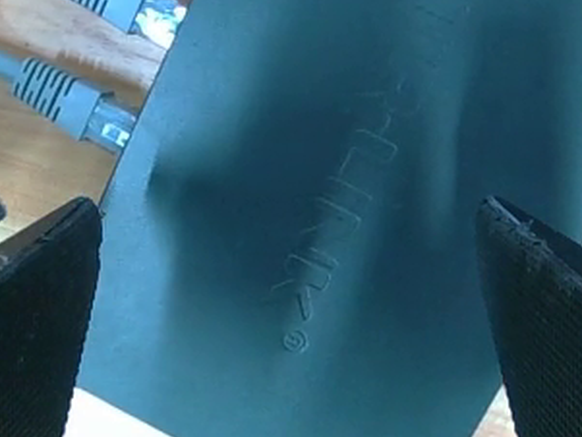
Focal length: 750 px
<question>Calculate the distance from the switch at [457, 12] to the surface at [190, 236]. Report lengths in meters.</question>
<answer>Straight line: 0.075 meters.</answer>
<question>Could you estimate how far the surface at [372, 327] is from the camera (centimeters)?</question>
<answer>Looks like 16.9 centimeters.</answer>
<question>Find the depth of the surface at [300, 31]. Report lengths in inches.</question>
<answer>That's 6.1 inches.</answer>
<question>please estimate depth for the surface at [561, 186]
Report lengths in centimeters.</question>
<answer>15.7 centimeters.</answer>
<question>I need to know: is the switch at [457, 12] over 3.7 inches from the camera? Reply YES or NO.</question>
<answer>YES</answer>
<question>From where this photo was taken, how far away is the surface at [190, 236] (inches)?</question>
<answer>Roughly 6.6 inches.</answer>
